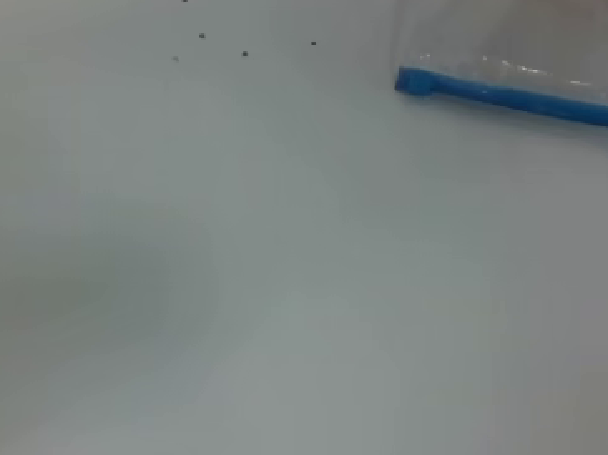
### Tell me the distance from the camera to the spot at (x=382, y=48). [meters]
0.486 meters

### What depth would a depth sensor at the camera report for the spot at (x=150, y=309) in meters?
0.405 meters

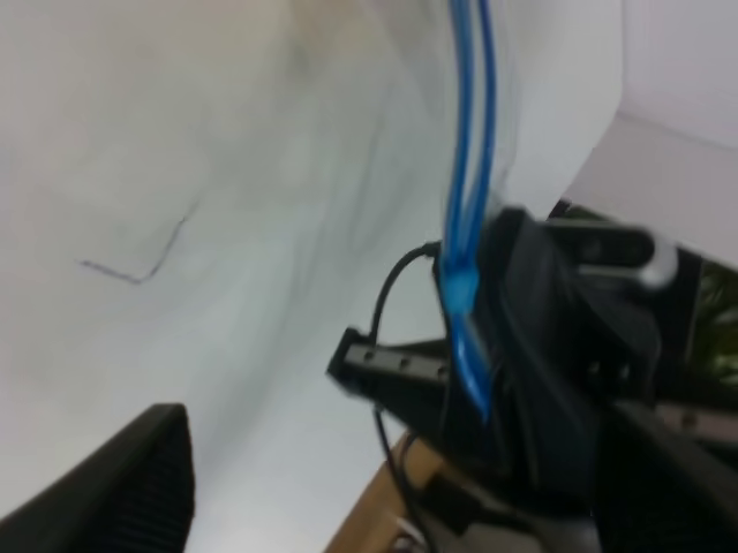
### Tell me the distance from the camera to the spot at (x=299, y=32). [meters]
0.275 meters

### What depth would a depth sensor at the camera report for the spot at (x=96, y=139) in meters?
0.226 meters

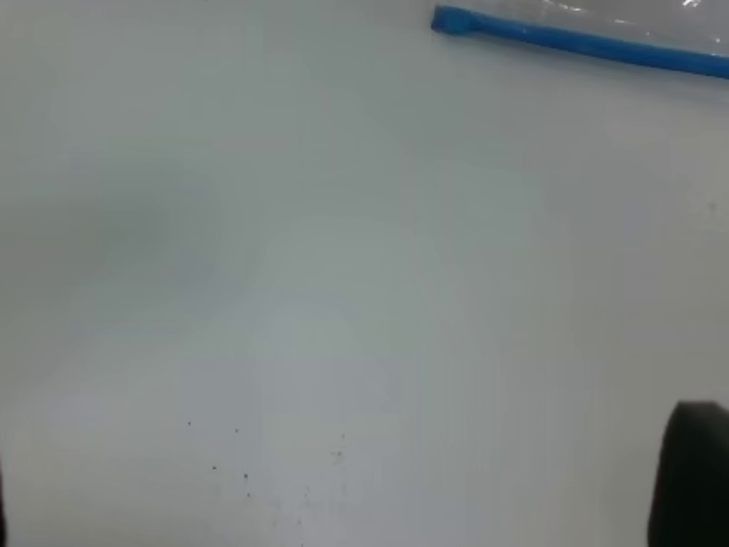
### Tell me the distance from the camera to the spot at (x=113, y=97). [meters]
0.429 meters

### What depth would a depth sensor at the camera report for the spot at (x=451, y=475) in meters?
0.385 meters

